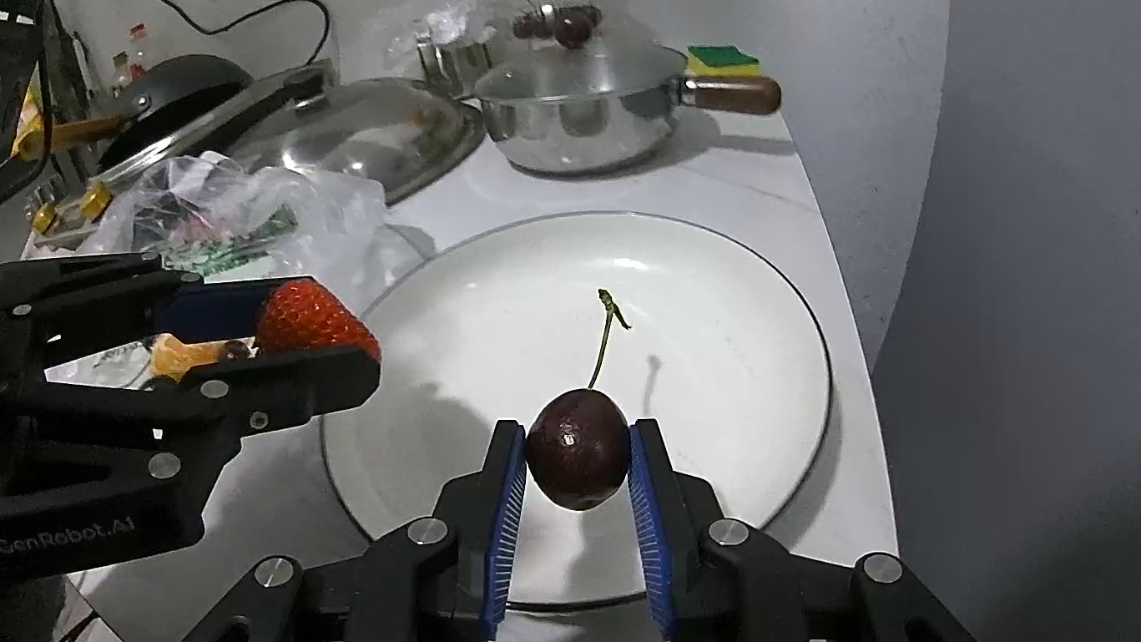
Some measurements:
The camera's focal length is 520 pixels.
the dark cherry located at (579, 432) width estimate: 0.026 m.
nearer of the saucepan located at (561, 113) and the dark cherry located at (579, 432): The dark cherry.
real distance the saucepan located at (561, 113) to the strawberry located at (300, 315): 0.238 m.
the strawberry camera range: 0.131 m.
